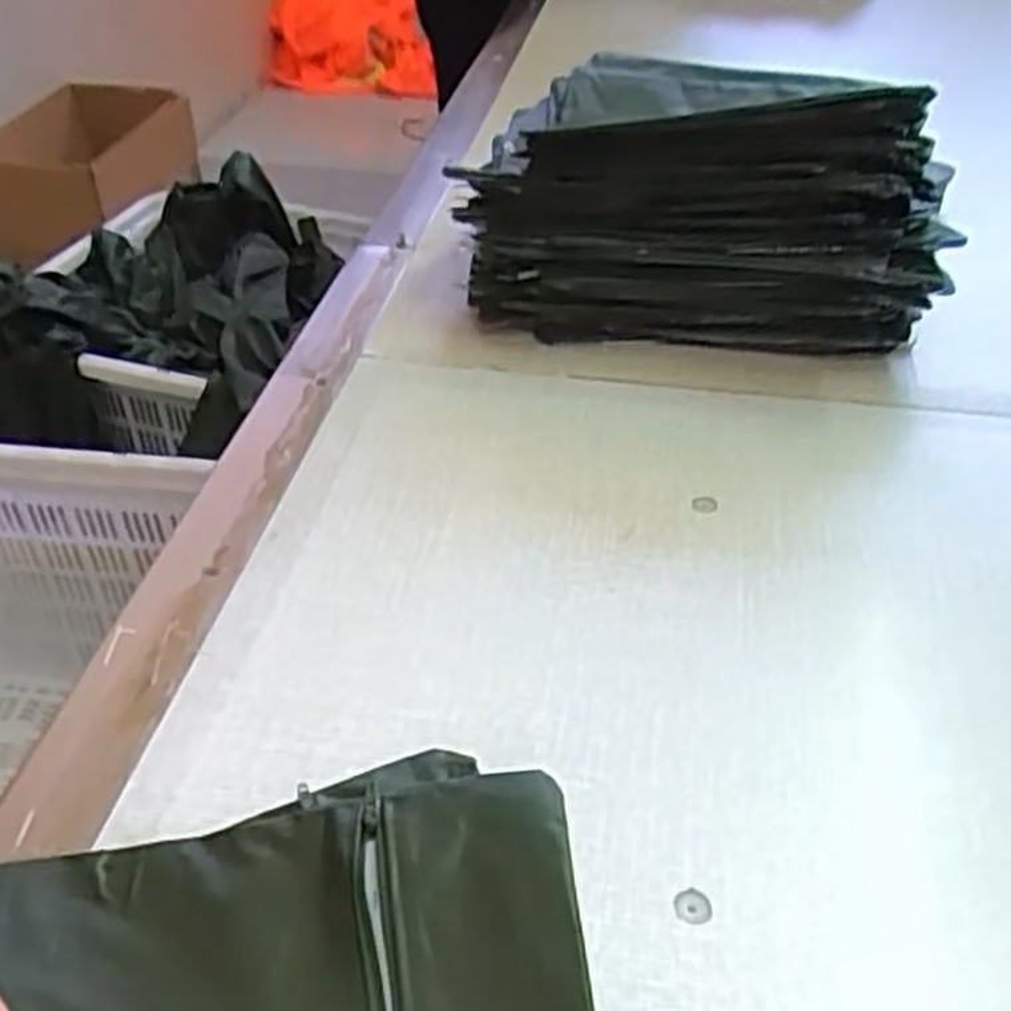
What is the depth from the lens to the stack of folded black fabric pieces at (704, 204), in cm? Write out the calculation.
Edge pixels: (452, 213), (960, 233)
Physical span across the line of sight ≈ 34.1 cm
Apparent span = √((960 − 452)² + (233 − 213)²) = 508 px
Focal length ≈ 1020 px
Depth = focal length × physical span / apparent span = 1020 × 34.1 / 508 = 68.5 cm
